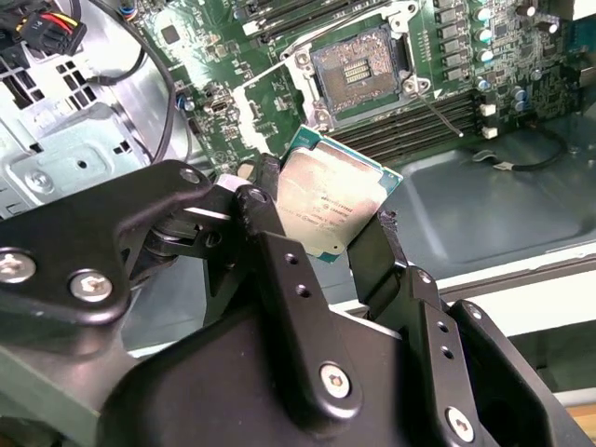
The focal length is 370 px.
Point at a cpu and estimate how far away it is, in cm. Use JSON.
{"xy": [335, 199], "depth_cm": 14.6}
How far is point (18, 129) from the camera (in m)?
0.230
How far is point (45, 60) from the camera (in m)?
0.257
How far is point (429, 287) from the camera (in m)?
0.117
